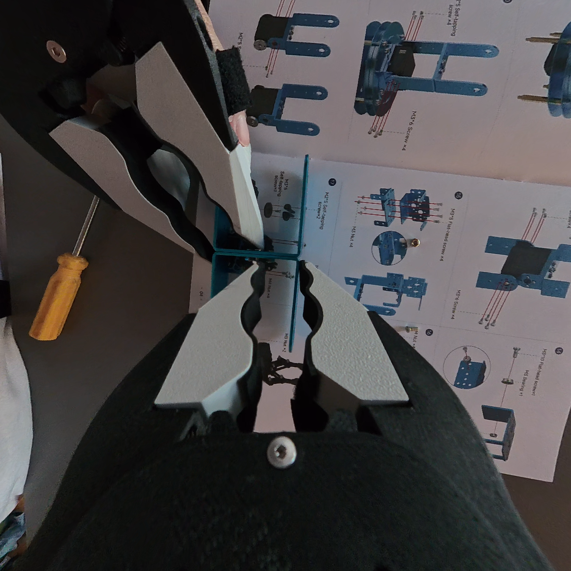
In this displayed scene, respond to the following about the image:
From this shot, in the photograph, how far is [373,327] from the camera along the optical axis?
0.087 metres

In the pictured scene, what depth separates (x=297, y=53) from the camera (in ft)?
0.515

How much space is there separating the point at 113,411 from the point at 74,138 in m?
0.121

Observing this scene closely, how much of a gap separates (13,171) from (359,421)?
28.4 centimetres

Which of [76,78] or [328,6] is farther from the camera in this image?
[328,6]

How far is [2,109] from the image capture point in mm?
101

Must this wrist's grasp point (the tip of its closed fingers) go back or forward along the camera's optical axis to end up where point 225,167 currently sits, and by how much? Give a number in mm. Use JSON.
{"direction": "back", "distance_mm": 39}

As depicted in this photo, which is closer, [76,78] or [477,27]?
[76,78]

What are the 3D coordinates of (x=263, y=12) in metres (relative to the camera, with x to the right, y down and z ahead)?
(-0.014, -0.180, 0.157)

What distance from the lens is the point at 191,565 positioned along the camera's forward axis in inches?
1.46

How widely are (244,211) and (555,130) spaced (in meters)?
0.195

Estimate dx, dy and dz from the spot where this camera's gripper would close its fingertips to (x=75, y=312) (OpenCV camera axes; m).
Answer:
(-0.166, 0.035, 0.038)

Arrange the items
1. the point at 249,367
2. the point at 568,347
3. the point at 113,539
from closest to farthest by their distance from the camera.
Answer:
the point at 113,539 → the point at 249,367 → the point at 568,347

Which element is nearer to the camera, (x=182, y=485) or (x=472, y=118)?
(x=182, y=485)

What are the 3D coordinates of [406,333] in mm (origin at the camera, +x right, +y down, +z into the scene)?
(90, 36, 176)

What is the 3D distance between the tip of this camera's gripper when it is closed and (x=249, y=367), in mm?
90

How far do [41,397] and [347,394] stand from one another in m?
0.266

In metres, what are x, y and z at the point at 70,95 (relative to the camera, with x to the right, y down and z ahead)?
(-0.088, -0.078, 0.098)

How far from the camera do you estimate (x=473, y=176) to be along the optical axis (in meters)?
0.162

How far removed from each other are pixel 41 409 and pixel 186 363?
0.230 metres

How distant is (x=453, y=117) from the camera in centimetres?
15.0

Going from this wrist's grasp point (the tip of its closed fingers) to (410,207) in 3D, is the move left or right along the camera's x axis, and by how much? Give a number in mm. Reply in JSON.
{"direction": "right", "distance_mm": 89}

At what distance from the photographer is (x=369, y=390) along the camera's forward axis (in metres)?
0.066

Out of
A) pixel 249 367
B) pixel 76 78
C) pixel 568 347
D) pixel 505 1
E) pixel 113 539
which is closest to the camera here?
pixel 113 539

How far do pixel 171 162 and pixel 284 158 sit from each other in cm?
7.6

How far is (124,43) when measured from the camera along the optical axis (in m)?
0.090

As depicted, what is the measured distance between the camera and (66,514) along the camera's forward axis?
0.045 meters
